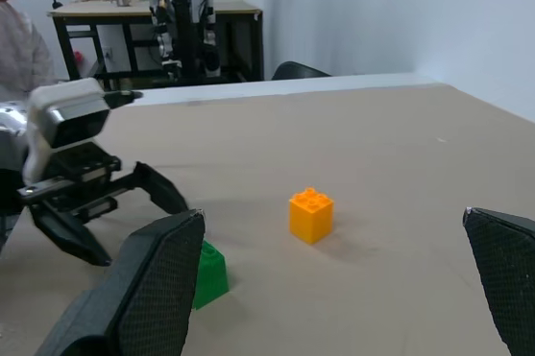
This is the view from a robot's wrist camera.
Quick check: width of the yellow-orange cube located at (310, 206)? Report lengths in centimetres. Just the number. 3.9
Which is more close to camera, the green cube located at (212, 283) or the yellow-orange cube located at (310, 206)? green cube
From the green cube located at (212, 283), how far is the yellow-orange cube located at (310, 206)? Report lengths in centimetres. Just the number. 10.6
